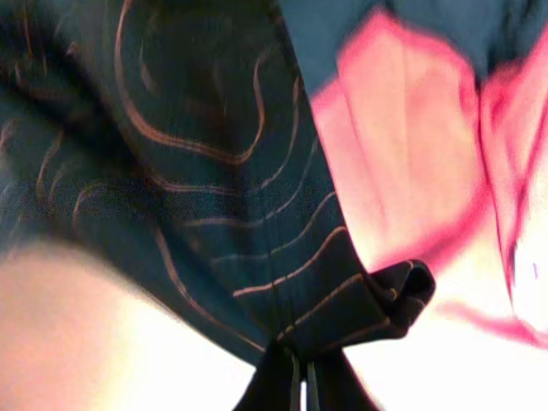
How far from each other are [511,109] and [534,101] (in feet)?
0.044

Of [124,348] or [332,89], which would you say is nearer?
[332,89]

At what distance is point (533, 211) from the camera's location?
26.2cm

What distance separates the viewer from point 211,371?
0.363 m

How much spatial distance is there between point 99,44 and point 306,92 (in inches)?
5.53

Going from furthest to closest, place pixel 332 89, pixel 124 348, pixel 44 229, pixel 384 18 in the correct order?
pixel 124 348 → pixel 44 229 → pixel 332 89 → pixel 384 18

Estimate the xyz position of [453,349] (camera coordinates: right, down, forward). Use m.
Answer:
(0.147, 0.118, 0.326)

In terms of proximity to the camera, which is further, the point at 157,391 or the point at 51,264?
the point at 157,391

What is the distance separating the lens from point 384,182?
0.965ft

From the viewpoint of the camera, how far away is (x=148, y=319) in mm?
350

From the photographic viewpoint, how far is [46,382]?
1.191 ft

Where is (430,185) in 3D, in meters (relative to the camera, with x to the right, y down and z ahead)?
(0.113, -0.015, 0.288)

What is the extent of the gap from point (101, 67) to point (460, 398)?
0.406 meters

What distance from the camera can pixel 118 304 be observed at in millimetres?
344

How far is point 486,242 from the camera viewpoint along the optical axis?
286 mm

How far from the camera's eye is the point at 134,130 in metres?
0.284

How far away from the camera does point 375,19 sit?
0.265 m

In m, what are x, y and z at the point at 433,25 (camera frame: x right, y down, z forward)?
(0.104, -0.117, 0.259)

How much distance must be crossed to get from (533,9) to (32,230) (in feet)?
1.229

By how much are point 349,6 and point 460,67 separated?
0.085m

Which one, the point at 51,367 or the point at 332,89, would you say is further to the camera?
the point at 51,367

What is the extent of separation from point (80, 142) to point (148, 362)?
0.634ft

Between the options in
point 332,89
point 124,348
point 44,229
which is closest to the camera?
point 332,89
